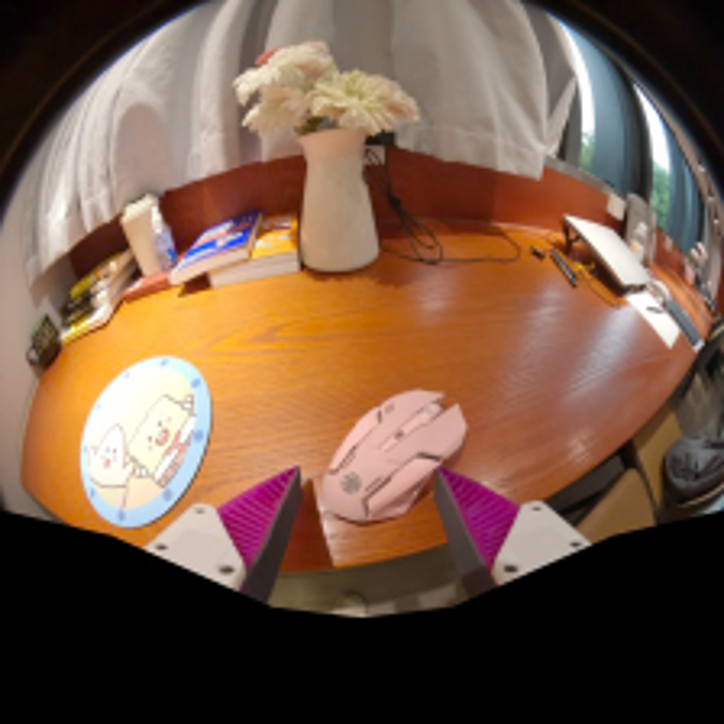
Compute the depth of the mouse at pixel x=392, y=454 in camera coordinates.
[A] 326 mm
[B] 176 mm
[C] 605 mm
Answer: B
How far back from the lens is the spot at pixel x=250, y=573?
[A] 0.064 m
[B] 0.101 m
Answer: A
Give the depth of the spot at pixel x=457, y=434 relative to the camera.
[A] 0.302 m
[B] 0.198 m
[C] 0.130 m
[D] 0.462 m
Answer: B
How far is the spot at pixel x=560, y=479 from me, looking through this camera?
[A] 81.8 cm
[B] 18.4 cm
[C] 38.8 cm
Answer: B
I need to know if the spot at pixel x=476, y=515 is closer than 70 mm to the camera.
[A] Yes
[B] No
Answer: B
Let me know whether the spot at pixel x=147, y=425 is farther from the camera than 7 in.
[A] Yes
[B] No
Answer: A
